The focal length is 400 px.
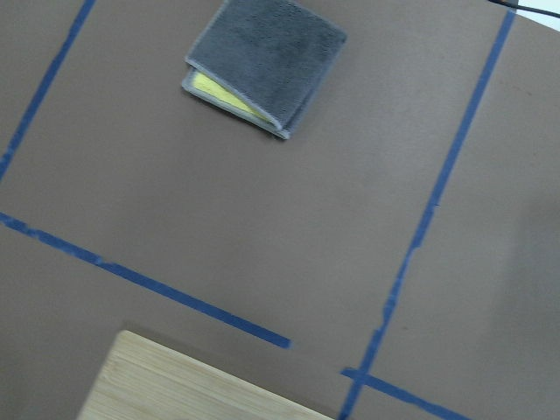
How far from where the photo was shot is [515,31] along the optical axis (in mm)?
421

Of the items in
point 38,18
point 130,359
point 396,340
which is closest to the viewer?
point 130,359

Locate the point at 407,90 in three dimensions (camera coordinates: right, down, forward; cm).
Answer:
(12.8, -12.0, 41.0)

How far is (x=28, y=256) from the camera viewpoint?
379mm

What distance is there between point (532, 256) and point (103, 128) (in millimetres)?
437

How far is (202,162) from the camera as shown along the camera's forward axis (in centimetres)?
39.4

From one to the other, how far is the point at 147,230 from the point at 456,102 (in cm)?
33.1

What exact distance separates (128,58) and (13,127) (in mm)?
130

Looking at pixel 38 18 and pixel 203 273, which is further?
pixel 38 18

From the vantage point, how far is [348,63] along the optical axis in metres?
0.411

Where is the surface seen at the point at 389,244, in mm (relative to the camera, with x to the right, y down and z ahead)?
(105, 35, 390)

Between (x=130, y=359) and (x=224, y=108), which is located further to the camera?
(x=224, y=108)

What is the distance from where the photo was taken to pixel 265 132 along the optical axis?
400 mm

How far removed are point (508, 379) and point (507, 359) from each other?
0.060 ft

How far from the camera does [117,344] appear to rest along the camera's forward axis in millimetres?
357

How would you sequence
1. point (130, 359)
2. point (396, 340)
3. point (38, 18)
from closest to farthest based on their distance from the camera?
point (130, 359) < point (396, 340) < point (38, 18)

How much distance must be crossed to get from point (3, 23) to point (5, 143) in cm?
12.6

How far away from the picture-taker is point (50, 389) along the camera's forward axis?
366 millimetres

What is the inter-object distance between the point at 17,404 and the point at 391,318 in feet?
1.153

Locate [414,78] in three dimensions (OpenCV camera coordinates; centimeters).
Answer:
(13.5, -13.3, 41.2)

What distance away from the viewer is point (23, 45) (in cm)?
40.4

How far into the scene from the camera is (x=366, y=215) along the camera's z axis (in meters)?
0.393
